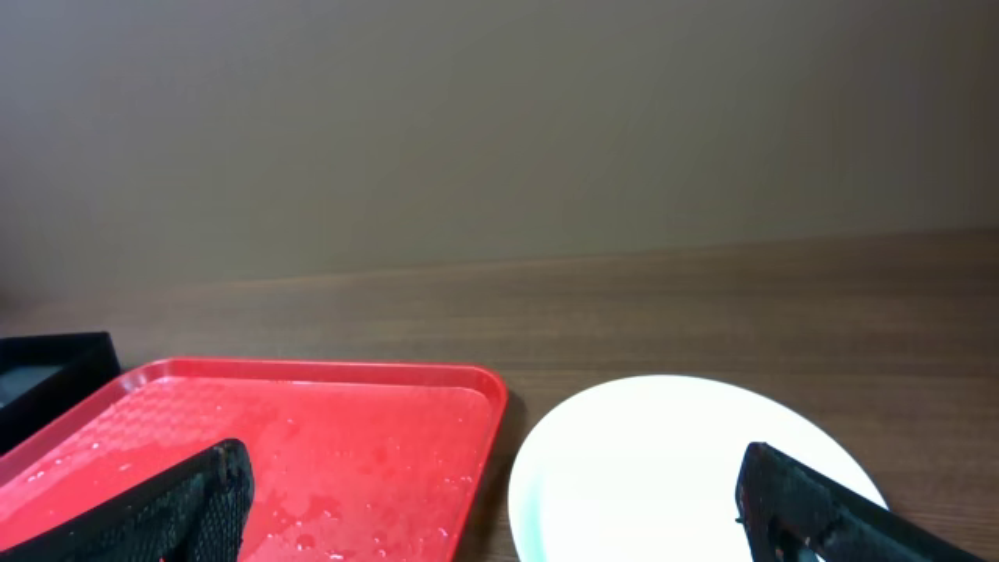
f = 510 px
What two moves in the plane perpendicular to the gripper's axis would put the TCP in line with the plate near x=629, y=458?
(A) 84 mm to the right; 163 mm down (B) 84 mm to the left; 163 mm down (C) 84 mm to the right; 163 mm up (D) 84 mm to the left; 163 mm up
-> (A) 84 mm to the right; 163 mm down
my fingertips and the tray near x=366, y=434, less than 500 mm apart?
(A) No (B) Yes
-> (B) Yes
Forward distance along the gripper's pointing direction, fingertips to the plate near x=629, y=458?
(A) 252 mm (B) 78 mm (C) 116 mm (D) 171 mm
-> (D) 171 mm
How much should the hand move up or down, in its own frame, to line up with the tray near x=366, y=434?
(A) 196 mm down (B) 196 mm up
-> (A) 196 mm down
